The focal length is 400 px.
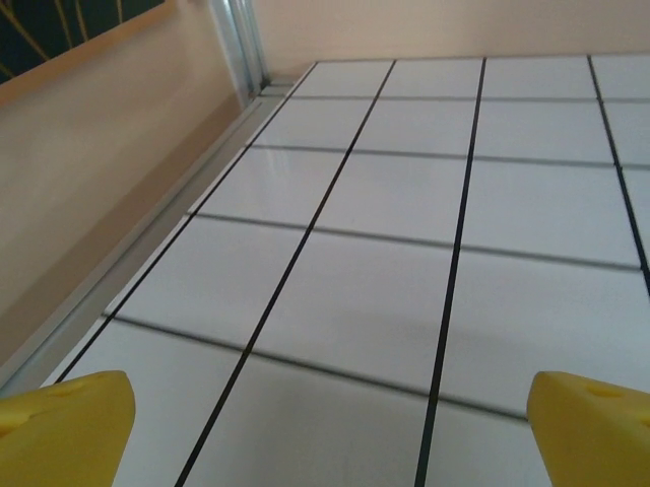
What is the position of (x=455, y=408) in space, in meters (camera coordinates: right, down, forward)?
(0.060, 0.074, 0.182)

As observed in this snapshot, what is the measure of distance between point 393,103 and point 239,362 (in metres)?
0.30

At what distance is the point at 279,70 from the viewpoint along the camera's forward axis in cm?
53.6

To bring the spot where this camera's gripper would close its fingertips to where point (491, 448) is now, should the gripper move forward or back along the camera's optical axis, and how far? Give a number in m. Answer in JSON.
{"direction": "forward", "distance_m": 0.074}

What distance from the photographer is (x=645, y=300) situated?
0.20 metres

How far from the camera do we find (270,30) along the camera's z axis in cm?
50.3

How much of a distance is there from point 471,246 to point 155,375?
20.0 cm

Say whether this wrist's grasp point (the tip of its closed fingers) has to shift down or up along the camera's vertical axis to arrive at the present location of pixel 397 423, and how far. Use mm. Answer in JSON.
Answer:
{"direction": "down", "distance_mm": 46}

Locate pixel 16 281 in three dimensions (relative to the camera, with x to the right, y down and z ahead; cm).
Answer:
(-23.0, 2.7, 29.9)

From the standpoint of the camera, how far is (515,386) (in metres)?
0.18

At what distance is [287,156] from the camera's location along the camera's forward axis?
1.175 feet

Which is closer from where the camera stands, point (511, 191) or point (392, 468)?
point (392, 468)

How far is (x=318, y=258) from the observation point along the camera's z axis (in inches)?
10.36

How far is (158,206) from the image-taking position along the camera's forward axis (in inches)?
13.92

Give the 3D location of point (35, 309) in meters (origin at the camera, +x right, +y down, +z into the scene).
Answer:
(-0.222, 0.050, 0.307)

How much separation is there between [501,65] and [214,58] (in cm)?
32.8

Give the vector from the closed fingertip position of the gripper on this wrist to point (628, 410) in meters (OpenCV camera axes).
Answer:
(0.053, -0.005, -0.023)

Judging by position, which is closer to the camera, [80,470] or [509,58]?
[80,470]

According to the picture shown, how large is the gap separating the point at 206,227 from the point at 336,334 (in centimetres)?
14.2

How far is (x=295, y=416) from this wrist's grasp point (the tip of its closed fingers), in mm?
109

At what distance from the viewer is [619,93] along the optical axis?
349 millimetres

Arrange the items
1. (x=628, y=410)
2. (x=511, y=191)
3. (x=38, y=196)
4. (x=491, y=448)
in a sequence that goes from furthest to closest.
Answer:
(x=38, y=196)
(x=511, y=191)
(x=491, y=448)
(x=628, y=410)

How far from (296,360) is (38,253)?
0.24m

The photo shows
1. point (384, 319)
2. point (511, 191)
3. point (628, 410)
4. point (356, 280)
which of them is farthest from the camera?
point (511, 191)

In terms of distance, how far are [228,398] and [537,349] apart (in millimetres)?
156

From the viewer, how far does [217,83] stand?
496 millimetres

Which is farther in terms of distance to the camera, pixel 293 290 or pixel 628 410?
pixel 293 290
